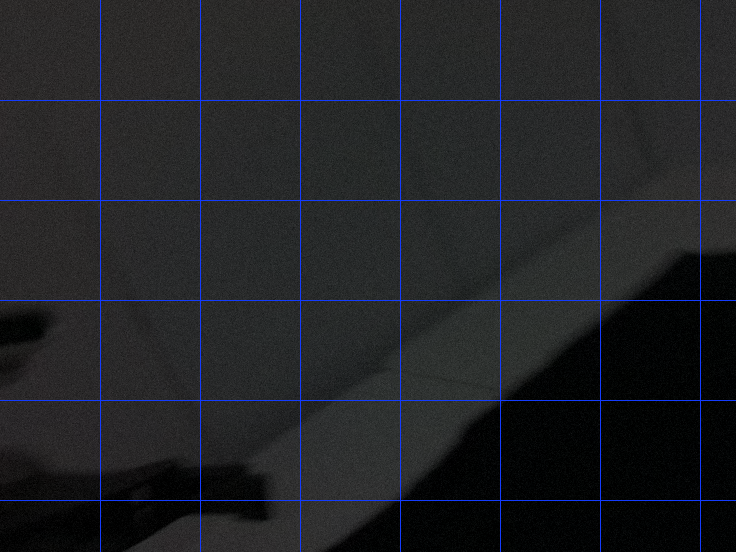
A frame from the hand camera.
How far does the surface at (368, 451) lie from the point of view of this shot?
Roughly 66.4 cm
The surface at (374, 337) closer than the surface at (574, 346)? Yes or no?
No
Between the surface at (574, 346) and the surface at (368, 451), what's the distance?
Roughly 22.0 cm
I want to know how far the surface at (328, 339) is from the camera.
Roughly 88.2 cm
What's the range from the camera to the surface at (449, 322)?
Roughly 88.7 cm
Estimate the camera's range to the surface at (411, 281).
Roughly 92.6 cm
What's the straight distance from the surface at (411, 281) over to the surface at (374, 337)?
Roughly 9.0 cm
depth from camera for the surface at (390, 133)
Roughly 89.0 cm
